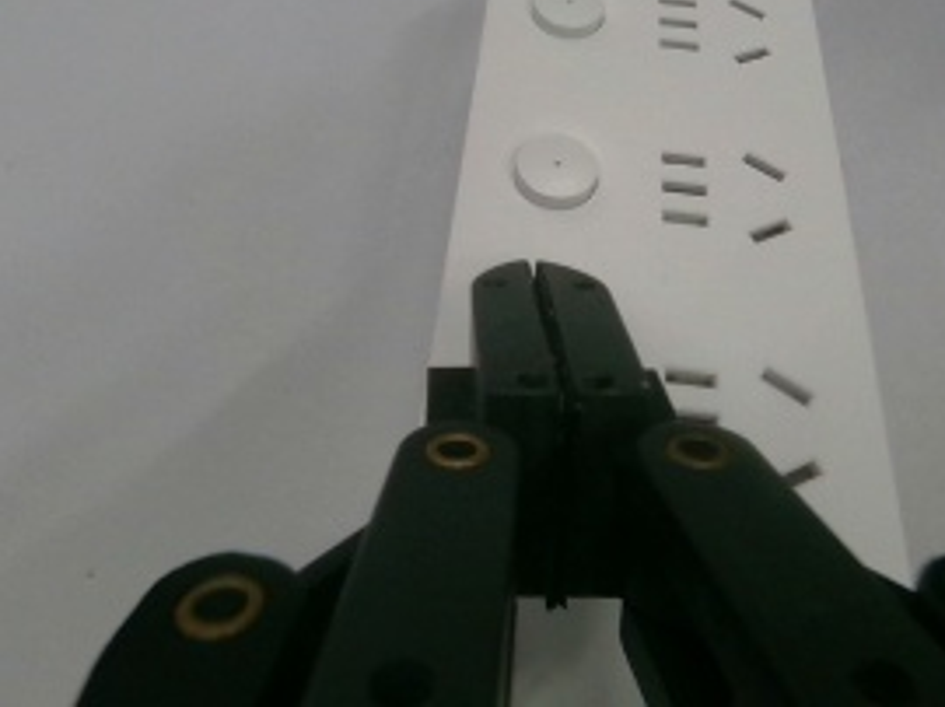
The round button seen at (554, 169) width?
Around 1.4 cm across.
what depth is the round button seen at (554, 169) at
The depth is 12.8 cm.
